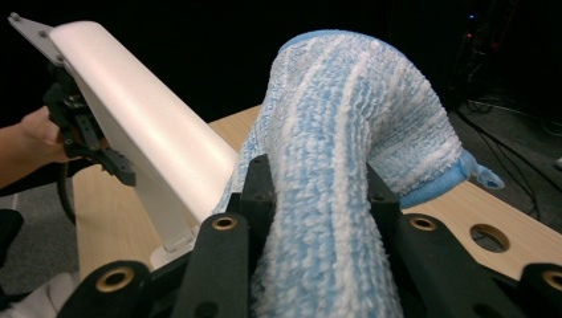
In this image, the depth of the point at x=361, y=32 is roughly 1.597 metres.
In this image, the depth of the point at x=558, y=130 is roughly 1.640 metres.
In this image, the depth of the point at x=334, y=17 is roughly 1.560 metres.
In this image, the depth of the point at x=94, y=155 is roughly 0.273 metres.
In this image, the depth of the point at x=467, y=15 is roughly 1.366 metres.
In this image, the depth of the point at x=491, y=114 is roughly 1.808 metres.
